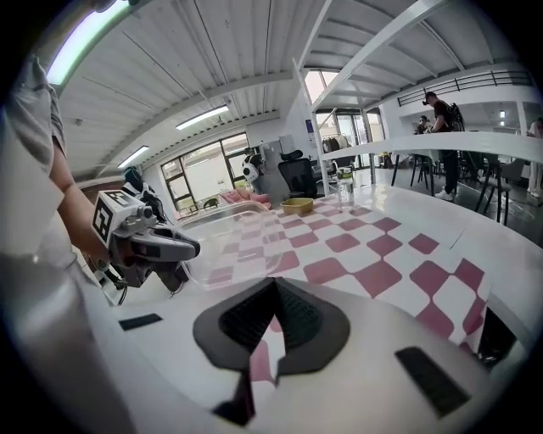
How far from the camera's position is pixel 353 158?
3.582 m

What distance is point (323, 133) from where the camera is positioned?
13.286ft

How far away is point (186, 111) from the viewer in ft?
6.808

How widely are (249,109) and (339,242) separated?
4180 mm

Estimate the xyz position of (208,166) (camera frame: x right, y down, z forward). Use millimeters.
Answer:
(-2223, -1684, 3956)

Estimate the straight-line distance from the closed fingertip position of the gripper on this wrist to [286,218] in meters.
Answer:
0.501

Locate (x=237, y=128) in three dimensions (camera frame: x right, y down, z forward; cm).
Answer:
(-116.3, -281.0, 357.8)

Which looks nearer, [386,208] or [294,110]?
[386,208]

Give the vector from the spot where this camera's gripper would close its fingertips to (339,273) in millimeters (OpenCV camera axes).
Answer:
(145, 67, 130)

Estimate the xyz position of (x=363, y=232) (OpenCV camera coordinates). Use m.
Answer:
(0.268, 0.050, 0.335)

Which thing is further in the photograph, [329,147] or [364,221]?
[329,147]

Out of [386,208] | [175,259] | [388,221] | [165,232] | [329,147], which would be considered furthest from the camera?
[329,147]

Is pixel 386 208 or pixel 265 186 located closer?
pixel 386 208

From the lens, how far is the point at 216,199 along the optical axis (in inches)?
163.56

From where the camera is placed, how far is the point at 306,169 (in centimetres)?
173.8

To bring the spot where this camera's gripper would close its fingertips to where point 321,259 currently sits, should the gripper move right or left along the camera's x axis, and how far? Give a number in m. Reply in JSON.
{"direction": "right", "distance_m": 0.122}

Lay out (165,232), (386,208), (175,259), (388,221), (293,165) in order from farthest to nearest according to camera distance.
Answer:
(293,165) → (386,208) → (388,221) → (165,232) → (175,259)

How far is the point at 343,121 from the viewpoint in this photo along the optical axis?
12.892 ft

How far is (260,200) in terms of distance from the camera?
238.6 centimetres

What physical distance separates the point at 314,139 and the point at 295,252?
4529 millimetres

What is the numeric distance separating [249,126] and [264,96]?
3.910 ft

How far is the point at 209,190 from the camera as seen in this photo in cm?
416.1

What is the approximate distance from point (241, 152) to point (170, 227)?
438.5 centimetres

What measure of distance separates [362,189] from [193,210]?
4.995 m

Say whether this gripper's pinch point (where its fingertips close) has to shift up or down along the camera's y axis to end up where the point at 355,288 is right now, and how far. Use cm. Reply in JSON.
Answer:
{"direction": "down", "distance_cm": 8.0}

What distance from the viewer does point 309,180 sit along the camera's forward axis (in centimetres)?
175.2

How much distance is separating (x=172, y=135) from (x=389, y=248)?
4.780 meters
